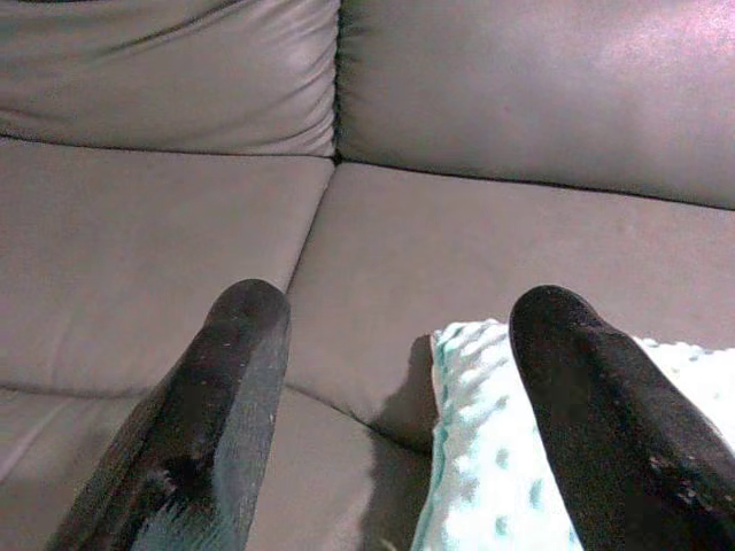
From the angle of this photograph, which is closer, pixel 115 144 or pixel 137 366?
pixel 137 366

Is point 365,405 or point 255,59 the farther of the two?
point 255,59

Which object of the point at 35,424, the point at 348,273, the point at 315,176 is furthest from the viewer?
the point at 315,176

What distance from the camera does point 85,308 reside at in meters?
0.353

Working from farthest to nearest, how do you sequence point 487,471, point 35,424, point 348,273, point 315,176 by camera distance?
point 315,176 → point 348,273 → point 35,424 → point 487,471

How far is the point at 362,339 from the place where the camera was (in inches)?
14.03

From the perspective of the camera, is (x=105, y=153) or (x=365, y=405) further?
(x=105, y=153)

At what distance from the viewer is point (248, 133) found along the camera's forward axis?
484 mm

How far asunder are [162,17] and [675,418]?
49.6 centimetres

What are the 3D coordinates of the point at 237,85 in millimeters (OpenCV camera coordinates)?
(-134, -186, 459)

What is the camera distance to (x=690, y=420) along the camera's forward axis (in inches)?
2.43

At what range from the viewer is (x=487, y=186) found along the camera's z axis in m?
0.478

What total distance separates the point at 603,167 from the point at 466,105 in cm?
14.9

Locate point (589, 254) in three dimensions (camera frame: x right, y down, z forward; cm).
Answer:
(19.5, -1.7, 41.9)

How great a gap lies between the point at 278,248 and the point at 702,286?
37.0cm

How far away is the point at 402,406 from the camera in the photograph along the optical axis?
1.061 feet

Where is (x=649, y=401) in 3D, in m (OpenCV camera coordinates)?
(0.038, 0.018, 0.064)

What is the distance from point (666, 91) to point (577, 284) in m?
0.202

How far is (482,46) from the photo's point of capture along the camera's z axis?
430 millimetres

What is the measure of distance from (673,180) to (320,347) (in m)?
0.382

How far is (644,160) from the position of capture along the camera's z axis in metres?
0.451

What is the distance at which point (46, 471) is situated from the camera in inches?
11.14

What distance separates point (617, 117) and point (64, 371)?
0.506m
